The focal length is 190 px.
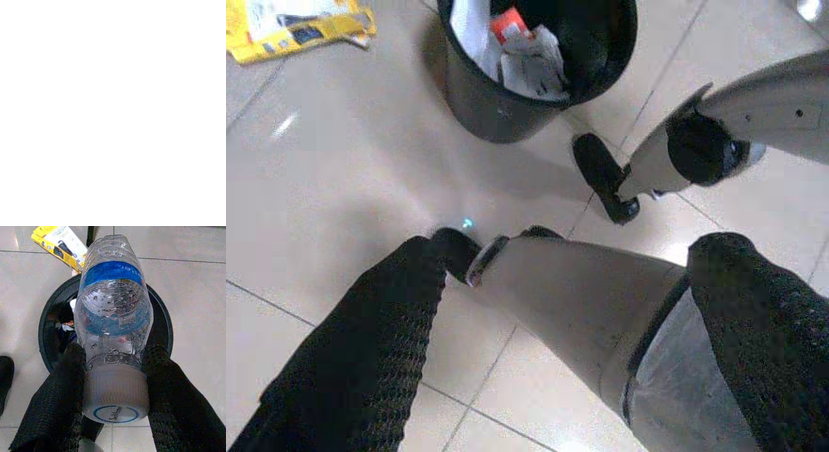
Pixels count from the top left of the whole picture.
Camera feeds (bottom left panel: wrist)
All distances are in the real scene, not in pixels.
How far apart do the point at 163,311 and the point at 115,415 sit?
0.313m

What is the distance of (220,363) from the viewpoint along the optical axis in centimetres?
66.0

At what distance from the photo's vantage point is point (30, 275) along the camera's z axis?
58.9 cm

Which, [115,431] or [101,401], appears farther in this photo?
[115,431]

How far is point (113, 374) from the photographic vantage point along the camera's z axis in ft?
0.253

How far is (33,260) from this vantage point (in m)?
0.594

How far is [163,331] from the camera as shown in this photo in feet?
1.269

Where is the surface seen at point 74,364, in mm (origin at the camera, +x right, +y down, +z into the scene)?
(-16, 10, 76)

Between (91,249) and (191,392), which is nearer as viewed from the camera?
(191,392)

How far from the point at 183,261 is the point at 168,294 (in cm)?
13.0

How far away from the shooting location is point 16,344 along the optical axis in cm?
56.7

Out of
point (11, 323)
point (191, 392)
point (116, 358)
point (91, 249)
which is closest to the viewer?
point (191, 392)

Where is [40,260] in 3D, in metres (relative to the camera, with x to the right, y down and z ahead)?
(-0.236, -0.254, 0.597)

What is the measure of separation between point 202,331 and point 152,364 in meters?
0.640

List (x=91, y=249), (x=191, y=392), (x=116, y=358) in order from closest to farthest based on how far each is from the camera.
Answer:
(x=191, y=392)
(x=116, y=358)
(x=91, y=249)

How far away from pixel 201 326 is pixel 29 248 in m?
0.624

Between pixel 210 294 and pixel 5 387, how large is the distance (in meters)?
0.724

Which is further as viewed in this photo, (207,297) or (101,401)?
(207,297)

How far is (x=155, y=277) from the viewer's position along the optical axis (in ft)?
2.116

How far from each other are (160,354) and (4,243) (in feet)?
2.285

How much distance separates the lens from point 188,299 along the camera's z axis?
657mm

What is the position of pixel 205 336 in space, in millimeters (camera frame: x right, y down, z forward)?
(309, -7, 658)

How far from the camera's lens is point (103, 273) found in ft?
0.371
